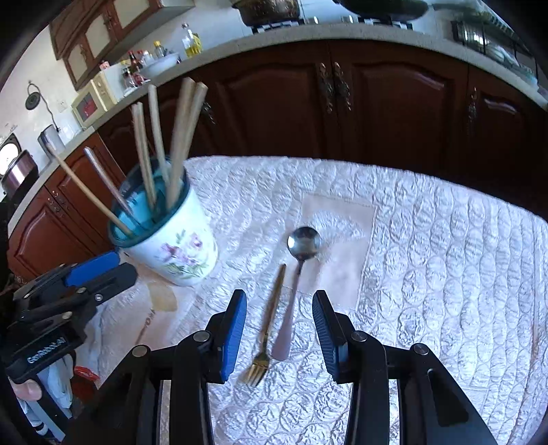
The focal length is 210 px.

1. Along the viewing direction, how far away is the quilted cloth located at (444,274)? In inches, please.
7.4 inches
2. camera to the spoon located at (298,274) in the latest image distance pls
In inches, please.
9.4 inches
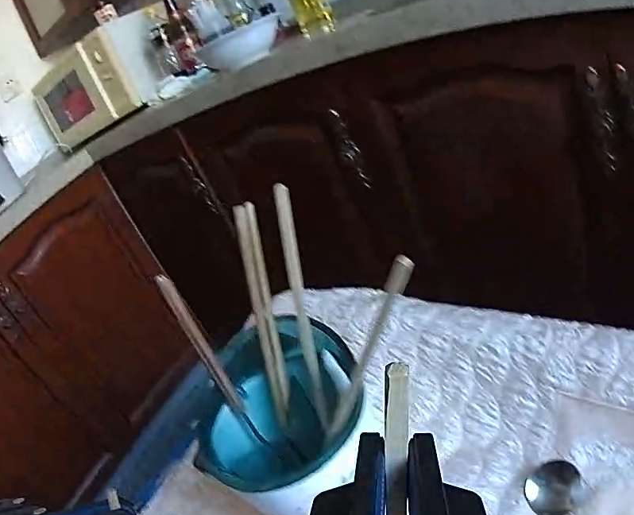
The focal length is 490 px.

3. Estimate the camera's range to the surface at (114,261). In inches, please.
48.9 inches
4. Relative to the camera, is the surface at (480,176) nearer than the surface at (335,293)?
nope
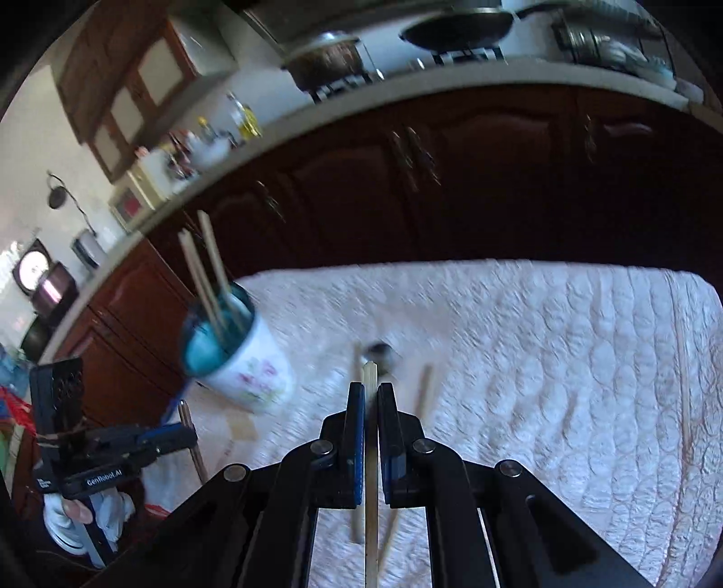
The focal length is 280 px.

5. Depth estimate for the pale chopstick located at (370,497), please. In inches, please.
4.0 inches
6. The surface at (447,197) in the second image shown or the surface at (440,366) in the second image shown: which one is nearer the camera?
the surface at (440,366) in the second image shown
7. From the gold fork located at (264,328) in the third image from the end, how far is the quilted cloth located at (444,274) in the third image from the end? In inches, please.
8.6 inches
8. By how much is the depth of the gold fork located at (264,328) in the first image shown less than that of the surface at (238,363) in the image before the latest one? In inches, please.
5.3 inches
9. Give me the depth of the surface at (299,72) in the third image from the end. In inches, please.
16.9 inches
